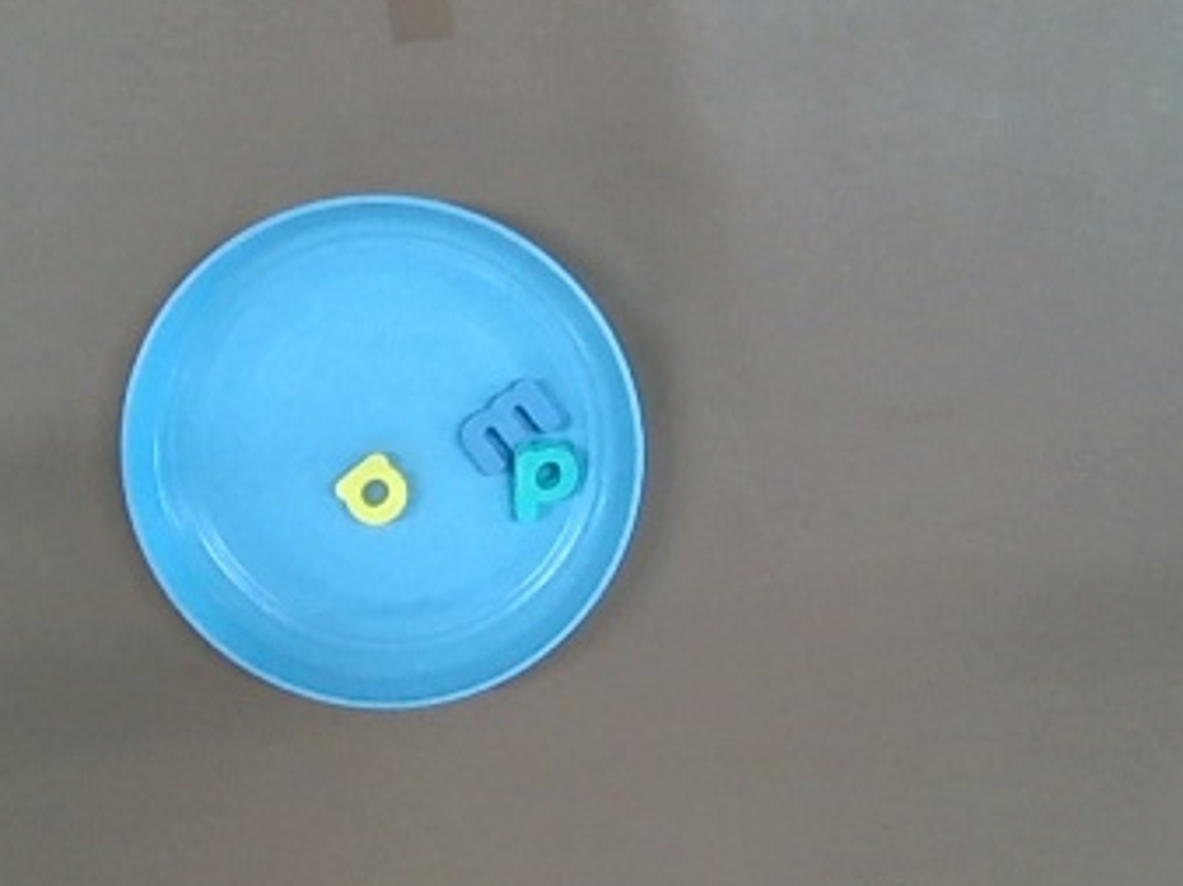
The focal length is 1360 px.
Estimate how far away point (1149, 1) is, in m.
0.515
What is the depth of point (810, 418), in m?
0.539
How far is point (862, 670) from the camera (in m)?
0.555
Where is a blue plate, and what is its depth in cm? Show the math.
Location: (239, 576)
Edge pixels: (120, 453), (645, 453)
Span in pixels = 645 - 120 = 525 px
True span ≈ 19.9 cm
Depth = focal length × true span / span in pixels = 1360 × 19.9 / 525 = 51.6 cm
